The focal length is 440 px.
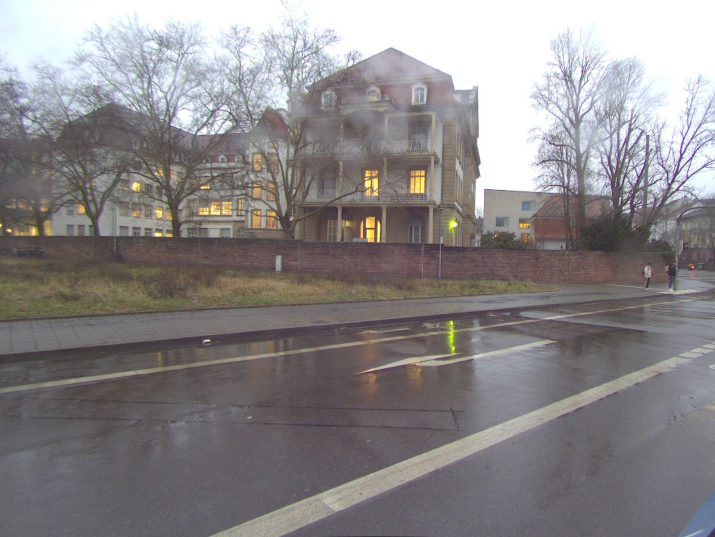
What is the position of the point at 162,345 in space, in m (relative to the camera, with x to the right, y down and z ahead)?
(-3.39, 1.29, 7.95)

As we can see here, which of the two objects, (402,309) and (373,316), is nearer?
(373,316)

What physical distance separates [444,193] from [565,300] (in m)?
26.9

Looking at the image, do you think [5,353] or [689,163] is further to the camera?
[689,163]

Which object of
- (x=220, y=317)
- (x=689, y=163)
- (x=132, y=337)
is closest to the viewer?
(x=132, y=337)

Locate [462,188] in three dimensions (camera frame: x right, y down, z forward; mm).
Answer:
(12439, -9092, 51588)

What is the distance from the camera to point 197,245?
1439 inches

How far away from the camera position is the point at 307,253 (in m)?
32.9

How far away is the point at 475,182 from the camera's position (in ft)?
213

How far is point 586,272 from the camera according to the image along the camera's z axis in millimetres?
31236

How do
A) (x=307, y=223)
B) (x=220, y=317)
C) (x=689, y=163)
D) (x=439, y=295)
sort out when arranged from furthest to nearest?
1. (x=307, y=223)
2. (x=689, y=163)
3. (x=439, y=295)
4. (x=220, y=317)

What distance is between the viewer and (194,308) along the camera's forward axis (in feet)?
36.7

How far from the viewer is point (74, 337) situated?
781 centimetres

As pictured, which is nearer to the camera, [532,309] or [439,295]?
[532,309]

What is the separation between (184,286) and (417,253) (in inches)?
771

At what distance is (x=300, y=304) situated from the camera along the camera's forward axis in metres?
12.9

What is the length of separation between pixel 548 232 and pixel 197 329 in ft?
217

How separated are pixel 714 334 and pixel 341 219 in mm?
34960

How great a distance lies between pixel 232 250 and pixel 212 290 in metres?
22.3

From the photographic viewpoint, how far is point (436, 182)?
42.6 m

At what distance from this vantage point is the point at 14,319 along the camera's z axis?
9.08 m

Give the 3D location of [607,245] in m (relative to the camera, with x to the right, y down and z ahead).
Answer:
(18.38, -1.66, 31.68)

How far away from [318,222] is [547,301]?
3285 centimetres
